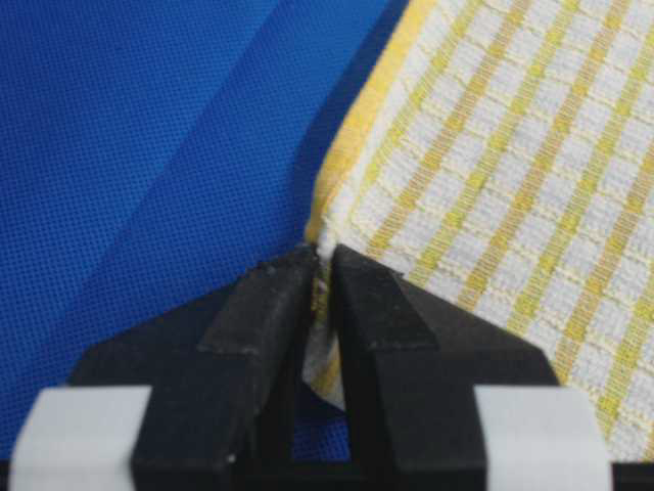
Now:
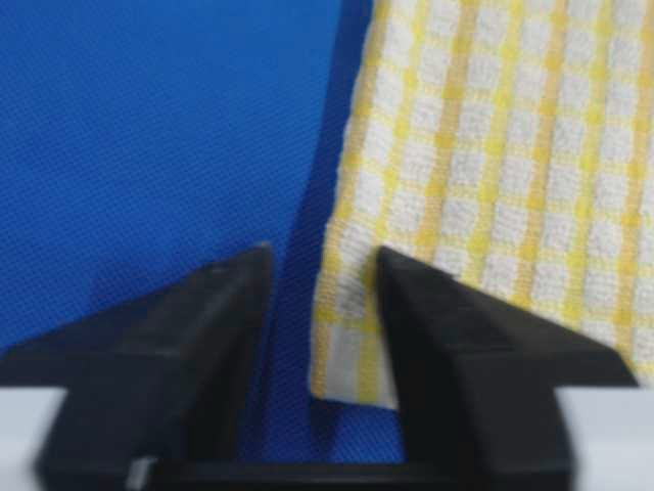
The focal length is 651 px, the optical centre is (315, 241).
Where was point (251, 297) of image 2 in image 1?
on the gripper
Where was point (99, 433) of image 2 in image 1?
on the gripper
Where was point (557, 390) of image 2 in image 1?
on the gripper
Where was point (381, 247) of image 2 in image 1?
moved
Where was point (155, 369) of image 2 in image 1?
on the gripper
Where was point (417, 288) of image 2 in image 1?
on the gripper
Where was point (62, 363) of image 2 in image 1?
on the gripper
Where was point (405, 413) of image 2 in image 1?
on the gripper
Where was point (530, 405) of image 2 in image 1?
on the gripper
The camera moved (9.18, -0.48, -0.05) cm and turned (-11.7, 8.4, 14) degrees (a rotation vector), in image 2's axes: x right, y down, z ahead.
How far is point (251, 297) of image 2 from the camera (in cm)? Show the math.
Match in image 1: it moves with the camera, so can't triangulate
Estimated depth ≈ 13.7 cm
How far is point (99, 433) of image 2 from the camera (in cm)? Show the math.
Match in image 1: it moves with the camera, so can't triangulate
Estimated depth ≈ 7.3 cm
